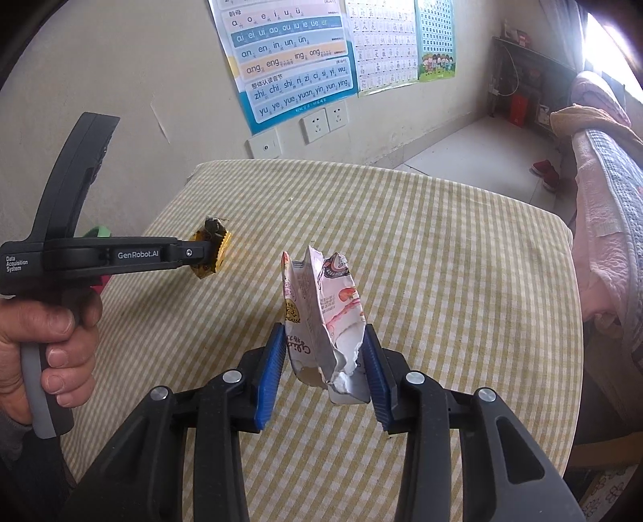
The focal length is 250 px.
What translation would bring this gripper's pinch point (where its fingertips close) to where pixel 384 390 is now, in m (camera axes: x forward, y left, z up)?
(-0.057, -0.019, -0.002)

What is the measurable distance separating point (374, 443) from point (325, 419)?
1.42 inches

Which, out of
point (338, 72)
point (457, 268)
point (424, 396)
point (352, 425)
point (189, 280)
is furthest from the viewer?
point (338, 72)

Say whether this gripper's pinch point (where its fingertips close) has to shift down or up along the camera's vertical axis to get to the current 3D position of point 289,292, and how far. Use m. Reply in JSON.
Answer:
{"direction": "up", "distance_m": 0.025}

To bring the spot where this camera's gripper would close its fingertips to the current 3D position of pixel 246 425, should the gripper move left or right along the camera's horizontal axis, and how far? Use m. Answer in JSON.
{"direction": "left", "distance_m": 0.024}

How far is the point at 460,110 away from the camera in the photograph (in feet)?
3.622

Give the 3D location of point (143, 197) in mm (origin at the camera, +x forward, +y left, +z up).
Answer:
(453, 423, 173)

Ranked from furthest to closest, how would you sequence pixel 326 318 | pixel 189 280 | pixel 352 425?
pixel 189 280 → pixel 352 425 → pixel 326 318

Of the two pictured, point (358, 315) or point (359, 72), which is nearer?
point (358, 315)

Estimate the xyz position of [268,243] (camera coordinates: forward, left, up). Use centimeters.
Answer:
(23.2, 5.2, 2.6)

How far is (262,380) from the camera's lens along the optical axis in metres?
0.075

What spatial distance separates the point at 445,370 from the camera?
0.142m

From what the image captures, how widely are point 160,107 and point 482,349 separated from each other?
0.649 metres

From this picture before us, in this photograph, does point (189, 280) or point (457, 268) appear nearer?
point (457, 268)

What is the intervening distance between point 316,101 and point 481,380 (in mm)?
745

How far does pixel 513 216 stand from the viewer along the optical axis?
20.4 centimetres

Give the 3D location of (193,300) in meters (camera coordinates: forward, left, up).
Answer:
(0.209, 0.121, -0.029)

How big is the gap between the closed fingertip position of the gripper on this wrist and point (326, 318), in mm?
25

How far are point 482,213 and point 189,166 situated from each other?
59.4 centimetres

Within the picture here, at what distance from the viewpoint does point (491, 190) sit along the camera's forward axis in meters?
0.877

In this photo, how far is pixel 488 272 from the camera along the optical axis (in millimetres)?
175

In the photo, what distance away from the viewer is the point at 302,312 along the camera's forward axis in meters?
0.117

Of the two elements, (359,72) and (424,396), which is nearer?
(424,396)

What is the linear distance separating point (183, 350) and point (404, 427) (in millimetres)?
188

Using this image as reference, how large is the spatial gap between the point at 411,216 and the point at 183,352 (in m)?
0.244

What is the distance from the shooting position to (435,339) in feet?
0.510

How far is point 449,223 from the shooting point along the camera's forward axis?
0.212 m
